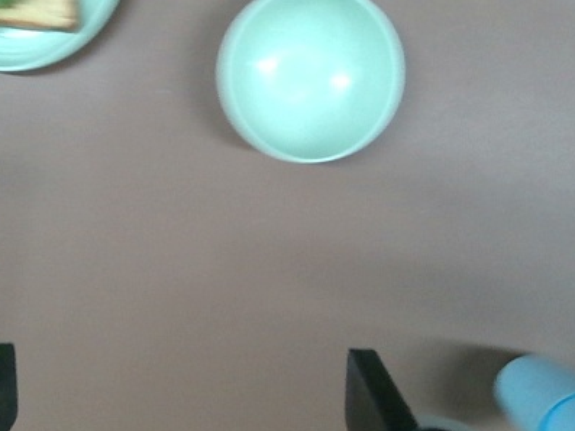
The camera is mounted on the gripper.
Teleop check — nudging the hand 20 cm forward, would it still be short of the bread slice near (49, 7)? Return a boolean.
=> True
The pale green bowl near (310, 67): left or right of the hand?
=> right
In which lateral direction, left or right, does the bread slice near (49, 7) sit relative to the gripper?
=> left
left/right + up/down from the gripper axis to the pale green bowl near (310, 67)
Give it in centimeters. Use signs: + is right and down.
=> (8.6, -11.8)
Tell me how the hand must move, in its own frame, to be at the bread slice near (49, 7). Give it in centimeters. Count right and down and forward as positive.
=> (-12.4, -16.4, 29.8)
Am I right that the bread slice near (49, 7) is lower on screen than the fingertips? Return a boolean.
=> False
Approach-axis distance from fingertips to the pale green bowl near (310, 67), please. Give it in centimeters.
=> 30.9
